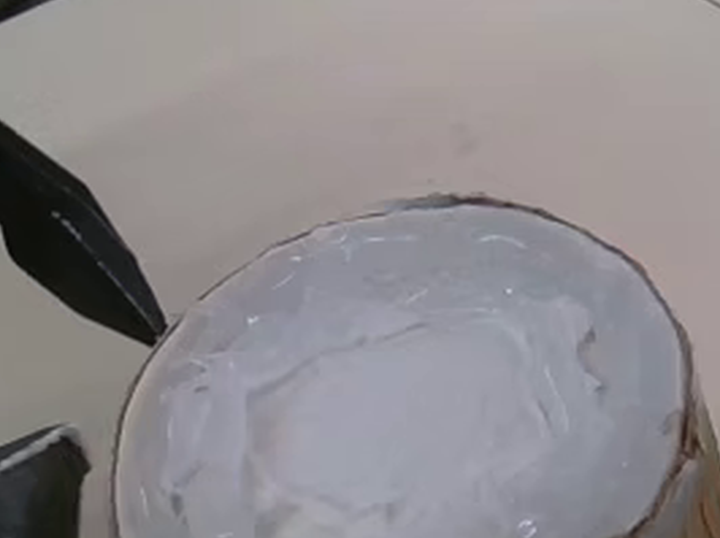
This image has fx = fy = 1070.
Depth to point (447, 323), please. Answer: 100 mm.
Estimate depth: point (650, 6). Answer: 445 mm.
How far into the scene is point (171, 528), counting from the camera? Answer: 89 mm.
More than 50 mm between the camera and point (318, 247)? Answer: Yes.
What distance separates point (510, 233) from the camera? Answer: 106 mm.
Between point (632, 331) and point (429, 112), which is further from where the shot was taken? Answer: Point (429, 112).
